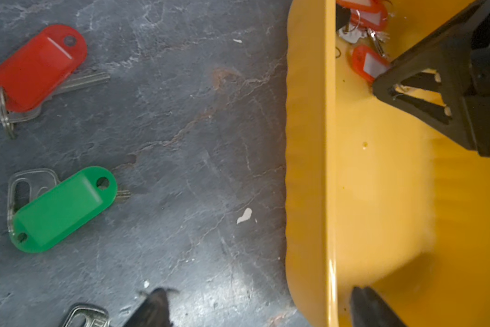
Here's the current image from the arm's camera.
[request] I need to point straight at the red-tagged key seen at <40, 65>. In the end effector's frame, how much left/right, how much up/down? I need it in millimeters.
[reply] Left by 108 millimeters; up by 44 millimeters.
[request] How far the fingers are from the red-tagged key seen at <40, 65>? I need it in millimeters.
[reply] 145 millimeters.
